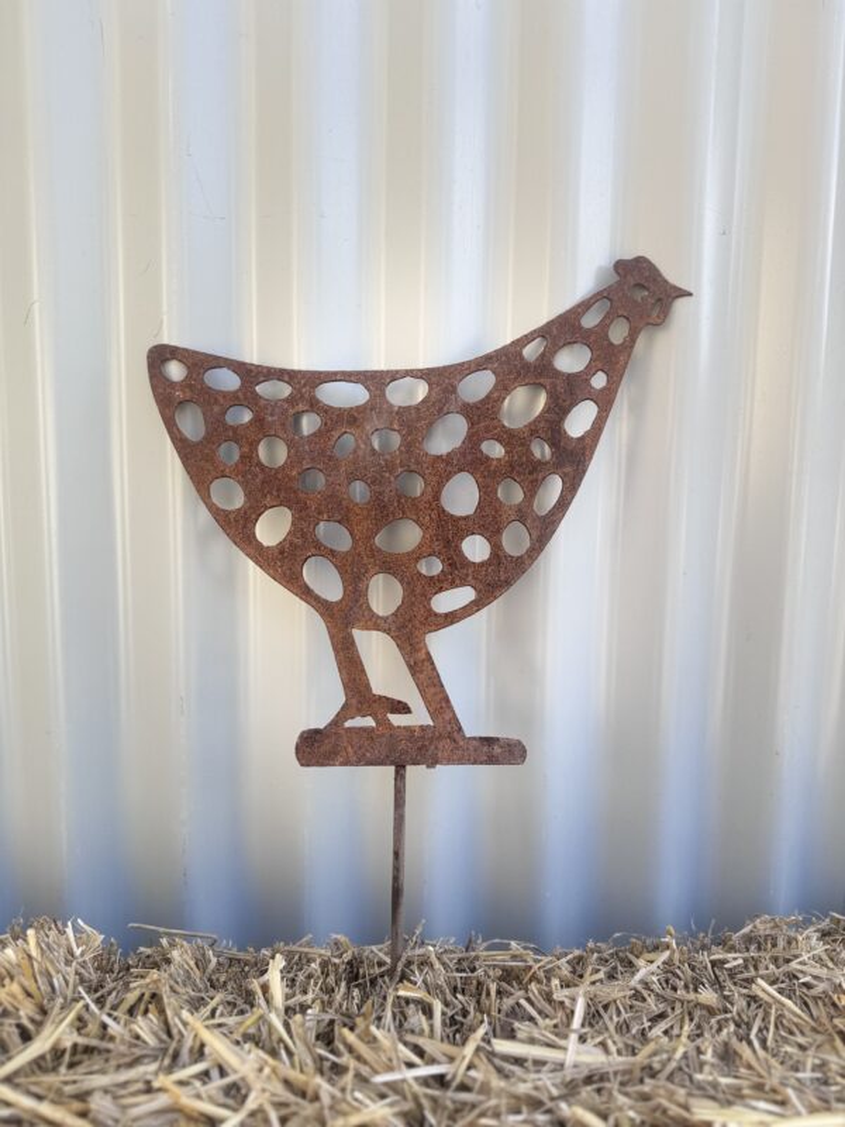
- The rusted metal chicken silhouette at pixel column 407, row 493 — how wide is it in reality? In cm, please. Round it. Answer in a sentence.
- The rusted metal chicken silhouette at pixel column 407, row 493 is roughly 36 cm across.
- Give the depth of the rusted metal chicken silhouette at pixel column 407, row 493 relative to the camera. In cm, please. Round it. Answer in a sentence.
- The rusted metal chicken silhouette at pixel column 407, row 493 has a depth from the camera of 59 cm.
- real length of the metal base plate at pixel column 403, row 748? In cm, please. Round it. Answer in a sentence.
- Based on the photo, the length of the metal base plate at pixel column 403, row 748 is estimated at 15 cm.
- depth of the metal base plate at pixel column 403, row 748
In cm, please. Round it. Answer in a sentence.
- The range from the camera to the metal base plate at pixel column 403, row 748 is 55 cm.
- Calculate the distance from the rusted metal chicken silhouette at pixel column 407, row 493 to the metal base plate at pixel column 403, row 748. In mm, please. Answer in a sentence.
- The vector from the rusted metal chicken silhouette at pixel column 407, row 493 to the metal base plate at pixel column 403, row 748 has a length of 176 mm.
